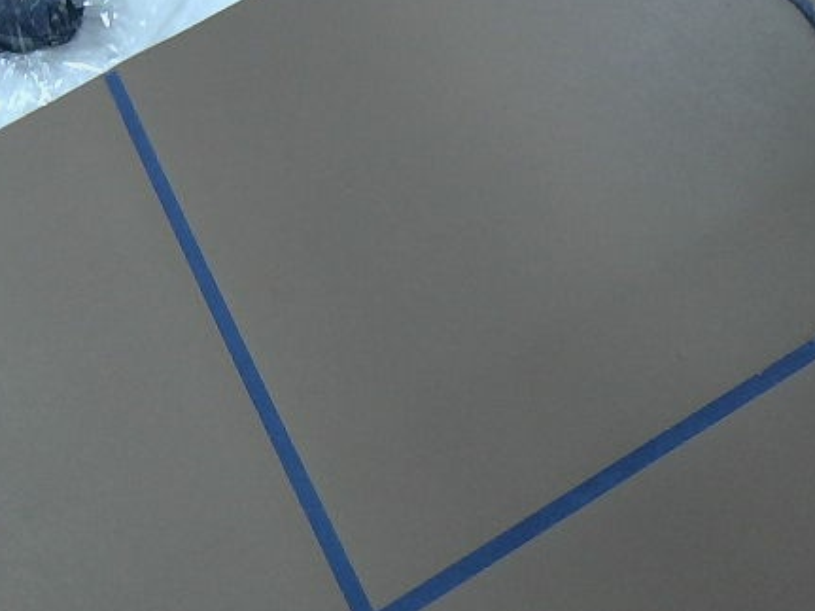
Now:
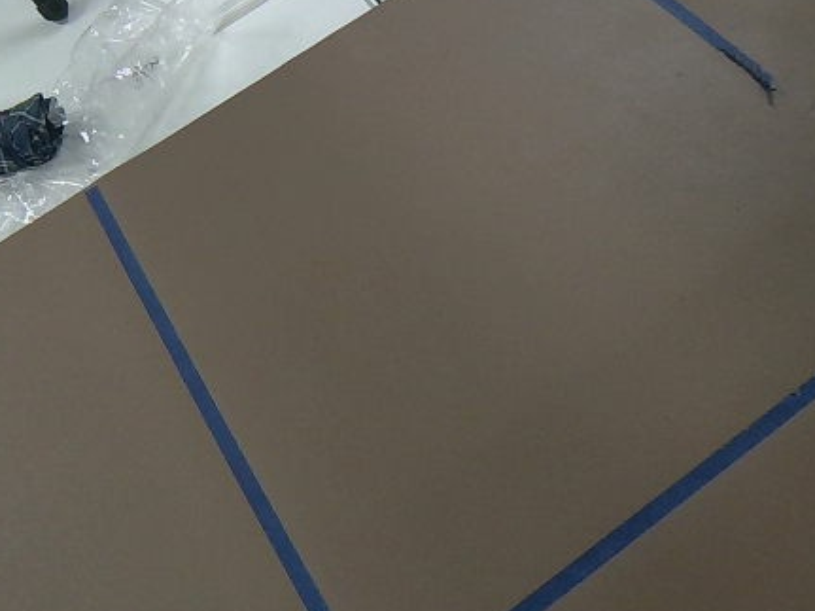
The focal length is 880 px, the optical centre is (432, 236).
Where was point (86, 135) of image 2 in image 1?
[106, 18]
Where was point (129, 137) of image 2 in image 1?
[151, 24]
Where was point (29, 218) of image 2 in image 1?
[44, 100]
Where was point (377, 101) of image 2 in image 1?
[410, 7]
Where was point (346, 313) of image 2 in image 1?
[364, 222]
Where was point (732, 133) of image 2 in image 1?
[776, 72]
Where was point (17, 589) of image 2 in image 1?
[19, 466]
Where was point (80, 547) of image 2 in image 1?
[82, 431]
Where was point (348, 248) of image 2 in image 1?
[370, 157]
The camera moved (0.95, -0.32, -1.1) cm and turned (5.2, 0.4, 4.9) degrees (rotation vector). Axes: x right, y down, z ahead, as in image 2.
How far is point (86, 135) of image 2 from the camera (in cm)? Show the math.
Same point in image 1: (106, 18)
Lens distortion: small
With the camera's turn undone = (106, 18) rotated by (-5.2, -0.4, -4.9) degrees = (91, 129)
Parallax in y = 129 − 135 = -6 px, too small to triangulate
Depth by eye ≈ 75.4 cm
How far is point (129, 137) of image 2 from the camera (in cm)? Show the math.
Same point in image 1: (151, 24)
Lens distortion: small
With the camera's turn undone = (151, 24) rotated by (-5.2, -0.4, -4.9) degrees = (135, 131)
Parallax in x = 135 − 129 = 6 px, too small to triangulate
Depth by eye ≈ 75.2 cm
